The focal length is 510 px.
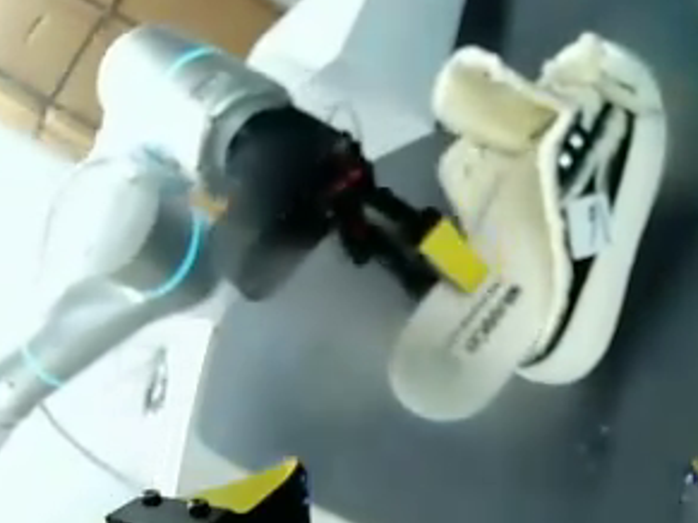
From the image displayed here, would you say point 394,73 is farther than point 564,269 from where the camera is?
Yes

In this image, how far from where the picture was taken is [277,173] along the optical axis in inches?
11.90

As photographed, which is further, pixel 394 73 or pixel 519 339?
pixel 394 73

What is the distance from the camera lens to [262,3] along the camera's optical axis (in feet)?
5.467

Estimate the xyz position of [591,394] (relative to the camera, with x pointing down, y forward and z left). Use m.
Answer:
(0.082, 0.276, -0.145)

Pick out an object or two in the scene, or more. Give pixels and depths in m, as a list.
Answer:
- insole (478,327): 0.274 m

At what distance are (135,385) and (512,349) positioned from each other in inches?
56.85

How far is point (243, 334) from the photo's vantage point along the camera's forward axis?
725mm

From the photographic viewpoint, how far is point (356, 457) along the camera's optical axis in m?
0.432

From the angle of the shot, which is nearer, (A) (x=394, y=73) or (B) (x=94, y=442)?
(A) (x=394, y=73)

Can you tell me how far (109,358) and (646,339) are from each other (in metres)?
1.494

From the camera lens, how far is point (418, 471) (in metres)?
0.367

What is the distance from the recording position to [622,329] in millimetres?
277

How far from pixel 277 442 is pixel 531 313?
379 mm

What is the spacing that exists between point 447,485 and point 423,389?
4.85 inches

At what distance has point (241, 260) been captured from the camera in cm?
30.2

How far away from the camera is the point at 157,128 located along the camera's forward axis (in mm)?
367

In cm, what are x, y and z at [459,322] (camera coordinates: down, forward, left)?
(3.4, 27.8, -6.1)
